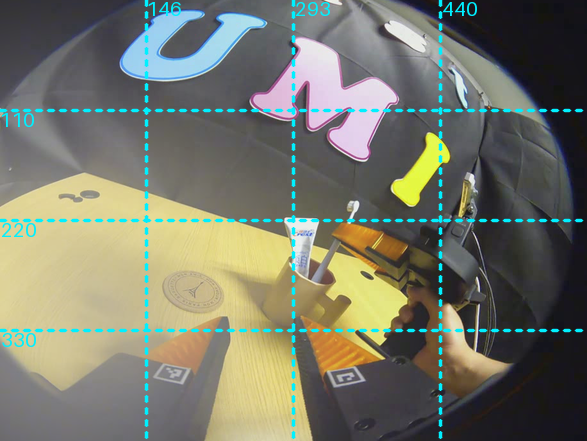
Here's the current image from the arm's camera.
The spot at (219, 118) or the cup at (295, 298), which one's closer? The cup at (295, 298)
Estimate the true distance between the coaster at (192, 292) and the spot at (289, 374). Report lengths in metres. 0.181 metres
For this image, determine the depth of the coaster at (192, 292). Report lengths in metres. 0.245 metres
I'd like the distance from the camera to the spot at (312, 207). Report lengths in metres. 0.598 metres
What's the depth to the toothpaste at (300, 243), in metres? 0.264 metres
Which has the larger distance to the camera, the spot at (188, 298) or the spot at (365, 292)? The spot at (365, 292)
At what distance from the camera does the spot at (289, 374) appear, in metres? 0.177 metres
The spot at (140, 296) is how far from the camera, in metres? 0.185 metres
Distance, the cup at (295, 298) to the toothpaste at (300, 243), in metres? 0.083 metres
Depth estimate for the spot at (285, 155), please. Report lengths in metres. 0.494 metres
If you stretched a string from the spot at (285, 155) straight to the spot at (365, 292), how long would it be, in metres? 0.454 metres
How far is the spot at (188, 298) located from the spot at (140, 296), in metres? 0.066 metres
